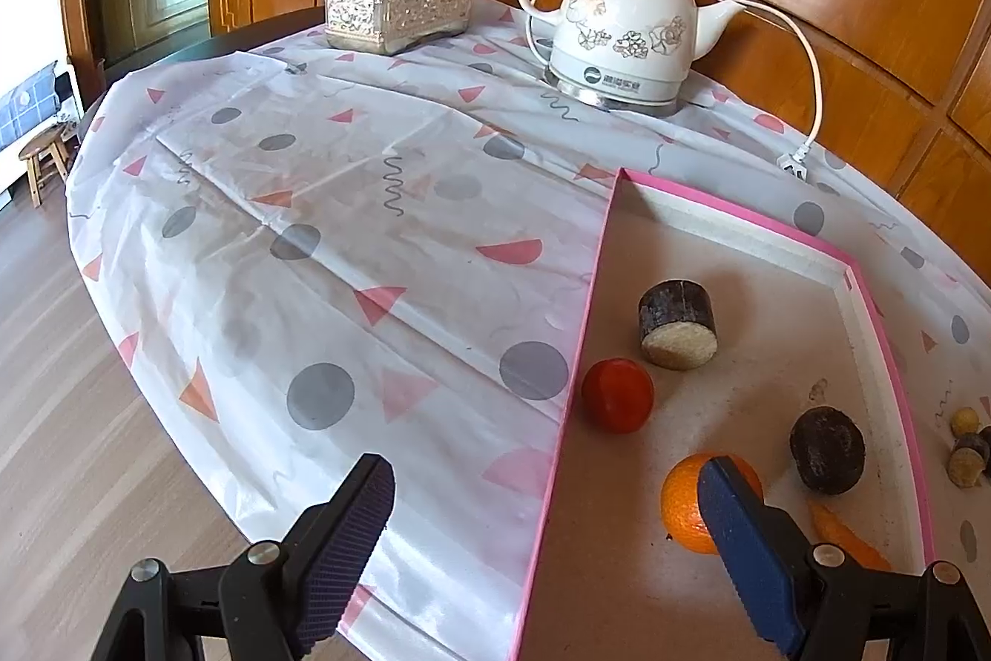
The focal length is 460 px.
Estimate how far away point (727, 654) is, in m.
0.130
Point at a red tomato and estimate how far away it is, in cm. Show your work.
Location: (616, 388)
Opposite edges: (617, 358), (617, 432)
Apparent span = 432 - 358 = 74 px
Actual span ~ 2.9 cm
Depth = focal length * actual span / apparent span = 460 * 2.9 / 74 = 18.0 cm
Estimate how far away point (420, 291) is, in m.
0.215
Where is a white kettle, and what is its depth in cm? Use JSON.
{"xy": [632, 30], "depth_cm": 34.7}
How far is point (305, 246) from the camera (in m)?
0.219
